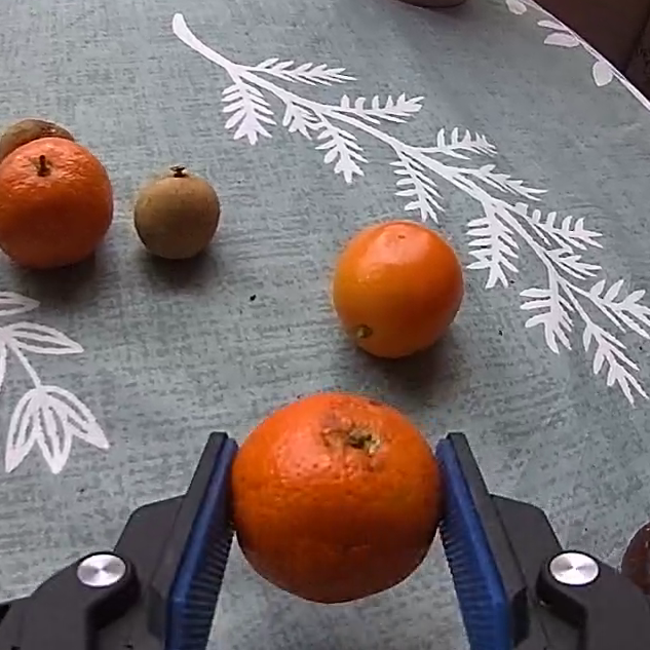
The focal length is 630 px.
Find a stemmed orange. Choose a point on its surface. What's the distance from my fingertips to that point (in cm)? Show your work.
Where the fingertips would meet: at (332, 459), depth ≈ 13.1 cm
Stemmed orange: at (337, 497), depth ≈ 9.8 cm
Ahead = object depth - fingertip depth = 9.8 - 13.1 = -3.3 cm
Right of the fingertips ≈ 0.1 cm
Down from the fingertips ≈ -0.2 cm
Total distance = sqrt(ahead^2 + right^2 + down^2) = sqrt((-3.3)^2 + 0.1^2 + (-0.2)^2) = 3.3 cm
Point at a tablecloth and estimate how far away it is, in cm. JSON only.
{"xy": [155, 64], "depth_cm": 26.6}
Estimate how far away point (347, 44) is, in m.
0.315
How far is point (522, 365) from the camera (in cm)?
19.8
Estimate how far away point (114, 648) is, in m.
0.065
